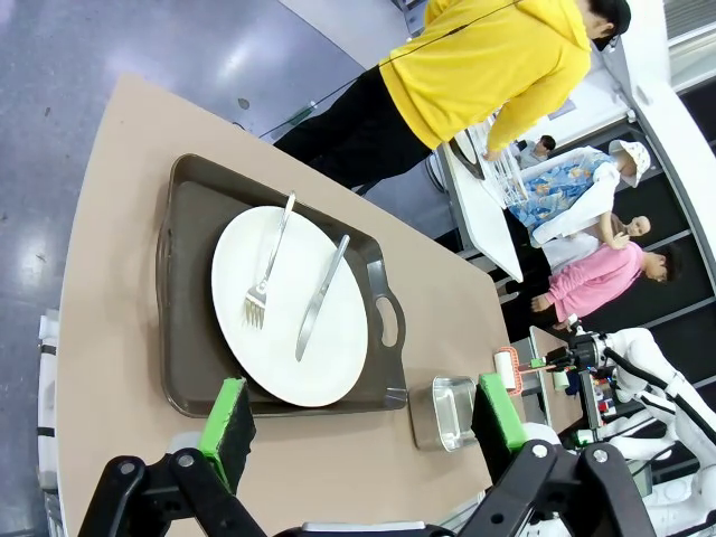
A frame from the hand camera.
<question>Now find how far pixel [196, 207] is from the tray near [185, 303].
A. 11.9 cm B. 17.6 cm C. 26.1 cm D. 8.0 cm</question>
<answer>A</answer>
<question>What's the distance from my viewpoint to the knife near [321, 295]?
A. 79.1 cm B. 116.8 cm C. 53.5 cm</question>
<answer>C</answer>
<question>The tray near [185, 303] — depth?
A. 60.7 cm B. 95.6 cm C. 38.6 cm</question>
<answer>C</answer>
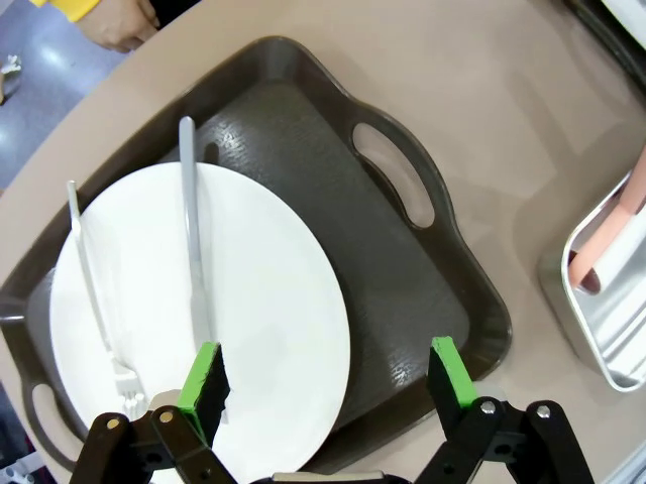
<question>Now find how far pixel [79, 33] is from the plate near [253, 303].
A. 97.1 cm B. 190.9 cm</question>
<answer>B</answer>
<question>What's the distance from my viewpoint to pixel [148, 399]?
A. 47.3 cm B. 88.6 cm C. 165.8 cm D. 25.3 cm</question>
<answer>D</answer>
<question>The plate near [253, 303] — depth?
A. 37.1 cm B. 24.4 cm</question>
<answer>B</answer>
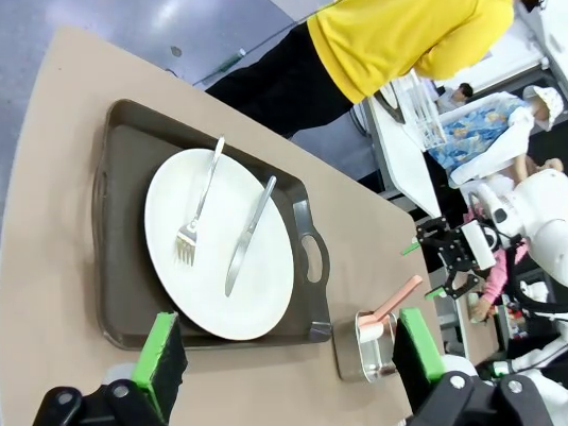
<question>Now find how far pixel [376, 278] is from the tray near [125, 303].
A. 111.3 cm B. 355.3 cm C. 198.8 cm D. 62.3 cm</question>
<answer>D</answer>
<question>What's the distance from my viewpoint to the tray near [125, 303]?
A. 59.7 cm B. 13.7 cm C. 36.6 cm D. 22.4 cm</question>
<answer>C</answer>
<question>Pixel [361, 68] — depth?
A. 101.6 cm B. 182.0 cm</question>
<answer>A</answer>
